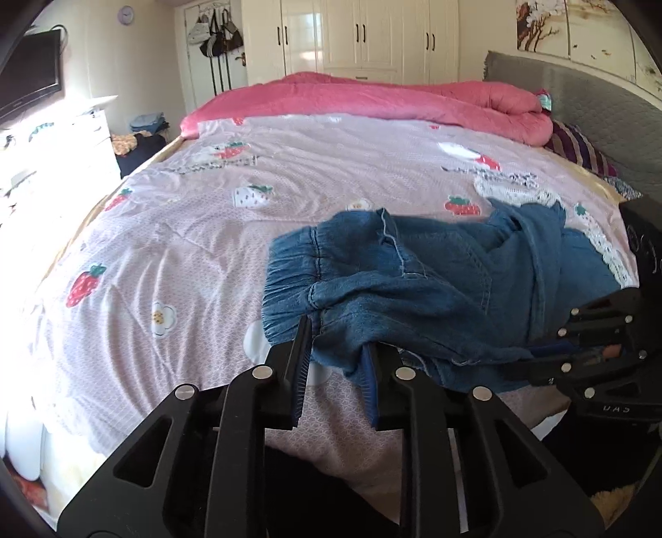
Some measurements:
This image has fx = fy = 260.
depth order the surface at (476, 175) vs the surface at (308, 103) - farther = The surface at (308, 103).
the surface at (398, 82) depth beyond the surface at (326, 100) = 1515 mm.
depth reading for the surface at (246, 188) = 356 mm.
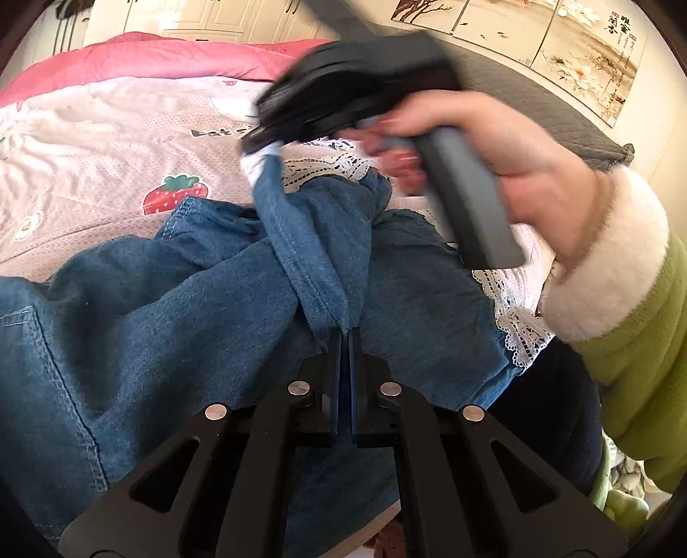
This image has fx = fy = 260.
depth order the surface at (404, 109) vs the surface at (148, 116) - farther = The surface at (148, 116).
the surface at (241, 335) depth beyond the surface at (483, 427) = 48 mm.
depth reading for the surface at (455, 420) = 64 mm.
